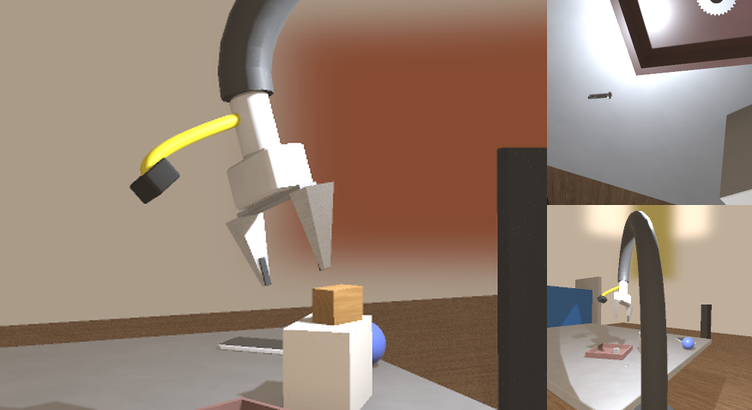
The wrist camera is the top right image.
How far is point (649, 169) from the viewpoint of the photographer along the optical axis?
0.411 metres

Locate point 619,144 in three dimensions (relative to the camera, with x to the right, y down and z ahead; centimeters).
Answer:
(-3.6, 5.0, 39.4)

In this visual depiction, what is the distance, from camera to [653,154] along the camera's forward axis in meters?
0.391

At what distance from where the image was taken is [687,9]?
0.263m

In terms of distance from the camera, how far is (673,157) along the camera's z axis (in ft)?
1.267

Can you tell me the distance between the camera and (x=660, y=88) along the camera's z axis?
0.325 metres

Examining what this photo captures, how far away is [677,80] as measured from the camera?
0.314 m

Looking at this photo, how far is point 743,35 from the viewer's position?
0.871 feet

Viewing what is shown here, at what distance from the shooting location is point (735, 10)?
0.255 metres

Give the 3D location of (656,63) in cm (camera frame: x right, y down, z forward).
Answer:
(0.6, -3.4, 28.4)

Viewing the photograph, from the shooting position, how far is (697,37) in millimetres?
277

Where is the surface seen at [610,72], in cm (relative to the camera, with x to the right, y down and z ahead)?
(-3.9, -3.0, 32.7)
